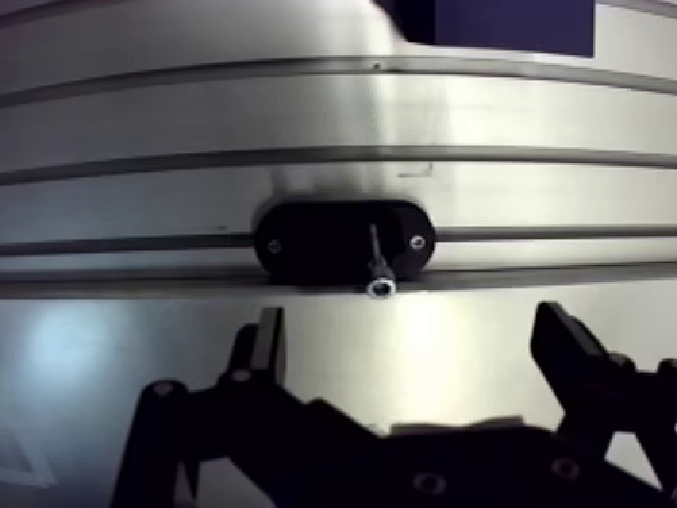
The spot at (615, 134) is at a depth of 282mm.
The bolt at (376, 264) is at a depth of 267mm.
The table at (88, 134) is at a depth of 271mm.
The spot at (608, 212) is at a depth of 303mm.
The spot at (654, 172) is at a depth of 292mm.
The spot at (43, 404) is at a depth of 338mm.
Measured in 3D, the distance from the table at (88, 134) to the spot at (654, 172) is 354mm.
